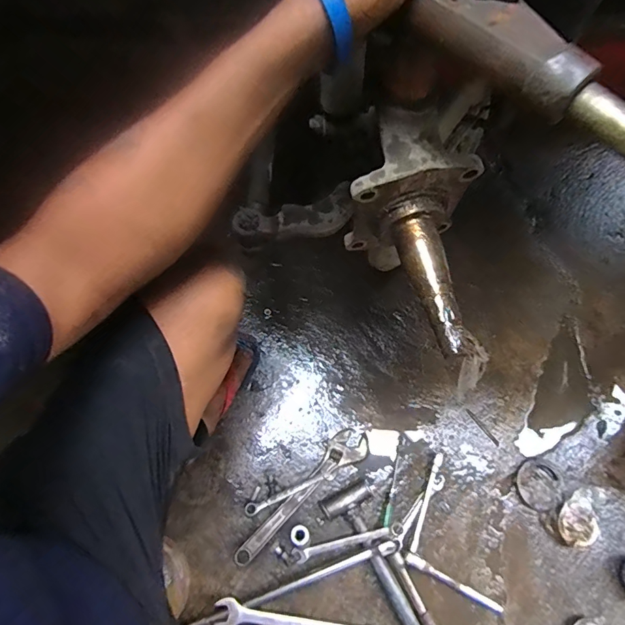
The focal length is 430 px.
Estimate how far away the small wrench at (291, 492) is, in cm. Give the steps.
Opposite edges: (244, 512), (332, 472)
True size across the view ≈ 17.3 cm
Size in the image = √((332 − 244)² + (512 − 472)²) = 97 px
Distance = focal length × true size ÷ size in the image = 430 × 17.3 ÷ 97 = 76.7 cm
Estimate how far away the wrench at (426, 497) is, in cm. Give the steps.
Opposite edges: (442, 454), (415, 553)
True size across the view ≈ 18.6 cm
Size in the image = √((442 − 415)² + (553 − 454)²) = 103 px
Distance = focal length × true size ÷ size in the image = 430 × 18.6 ÷ 103 = 77.7 cm
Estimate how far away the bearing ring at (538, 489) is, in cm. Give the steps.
Opposite edges: (538, 459), (538, 512)
True size across the view ≈ 9.8 cm
Size in the image = 512 − 459 = 53 px
Distance = focal length × true size ÷ size in the image = 430 × 9.8 ÷ 53 = 79.5 cm
